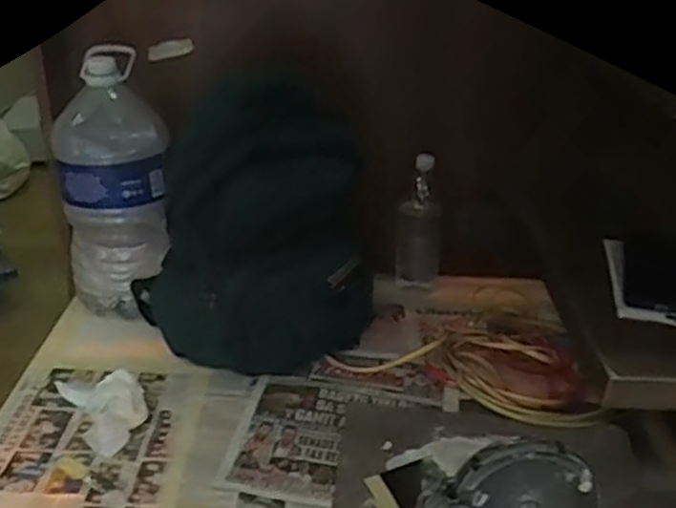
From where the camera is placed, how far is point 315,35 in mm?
1283

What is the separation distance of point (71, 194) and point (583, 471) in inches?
35.61

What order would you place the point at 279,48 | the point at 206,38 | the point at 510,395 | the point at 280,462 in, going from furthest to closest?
the point at 279,48 → the point at 206,38 → the point at 510,395 → the point at 280,462

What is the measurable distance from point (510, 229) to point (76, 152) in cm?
71.3

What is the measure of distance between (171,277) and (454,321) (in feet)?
1.57

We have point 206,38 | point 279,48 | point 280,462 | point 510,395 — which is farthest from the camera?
point 279,48

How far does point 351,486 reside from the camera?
0.89 meters

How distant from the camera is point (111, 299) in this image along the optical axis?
1.20 metres

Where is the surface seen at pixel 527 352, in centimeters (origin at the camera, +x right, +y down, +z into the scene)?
(28.8, 15.0, 109.7)

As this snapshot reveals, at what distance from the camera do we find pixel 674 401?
0.71 metres

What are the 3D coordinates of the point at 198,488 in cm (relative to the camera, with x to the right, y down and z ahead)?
(-17.1, 28.6, 88.1)

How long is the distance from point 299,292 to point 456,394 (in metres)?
0.28

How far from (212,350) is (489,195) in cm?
51.5

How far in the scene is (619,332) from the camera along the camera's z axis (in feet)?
2.78

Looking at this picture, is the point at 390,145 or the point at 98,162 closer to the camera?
the point at 98,162

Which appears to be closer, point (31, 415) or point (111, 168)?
point (31, 415)

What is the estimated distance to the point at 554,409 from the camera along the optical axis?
994 millimetres

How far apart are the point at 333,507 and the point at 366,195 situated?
0.67 meters

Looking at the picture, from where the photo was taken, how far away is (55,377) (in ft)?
3.53

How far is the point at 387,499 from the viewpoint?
34.31 inches

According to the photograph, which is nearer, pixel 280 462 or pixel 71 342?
pixel 280 462

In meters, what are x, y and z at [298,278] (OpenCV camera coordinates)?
(-0.060, 0.037, 1.087)

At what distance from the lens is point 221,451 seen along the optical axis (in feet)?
3.10
